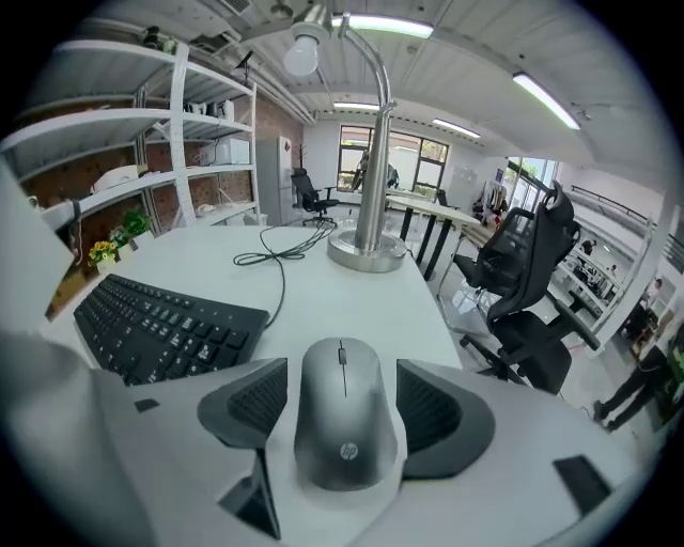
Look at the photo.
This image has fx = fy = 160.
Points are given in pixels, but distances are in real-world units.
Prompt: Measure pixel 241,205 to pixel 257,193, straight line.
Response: 29 centimetres

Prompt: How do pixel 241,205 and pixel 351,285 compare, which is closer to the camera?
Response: pixel 351,285

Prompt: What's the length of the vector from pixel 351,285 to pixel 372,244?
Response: 9 centimetres

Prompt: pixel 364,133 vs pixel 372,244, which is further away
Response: pixel 364,133

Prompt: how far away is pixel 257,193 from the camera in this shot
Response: 167 centimetres

